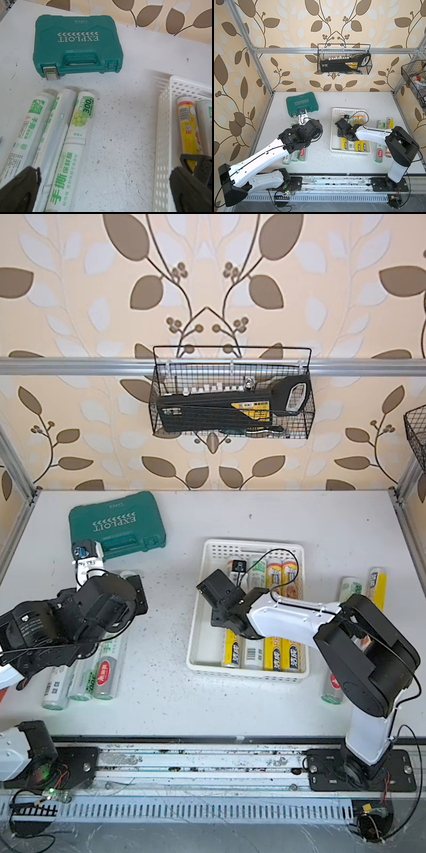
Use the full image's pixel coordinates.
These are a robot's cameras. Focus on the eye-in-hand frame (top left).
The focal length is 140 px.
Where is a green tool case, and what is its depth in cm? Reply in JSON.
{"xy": [78, 45], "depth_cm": 39.1}
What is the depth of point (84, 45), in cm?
39.4
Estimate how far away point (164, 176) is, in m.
0.27
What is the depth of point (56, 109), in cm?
31.0
